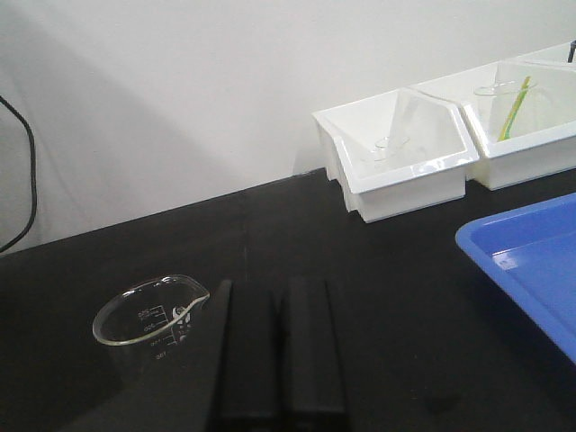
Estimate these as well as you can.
<question>how far is the point at (435, 373) from the point at (313, 68) in real life
Answer in a sentence.</question>
<answer>I'd say 21.7 in.</answer>
<question>Estimate the distance from the camera to the point at (313, 68). Tell me briefly.</question>
<answer>Maybe 29.7 in.</answer>
<question>The point at (475, 21) is less than 40 in from camera, true?</question>
<answer>Yes</answer>
<question>How far from the camera would you say the point at (302, 27) is? Tell me briefly.</question>
<answer>Roughly 28.7 in.</answer>
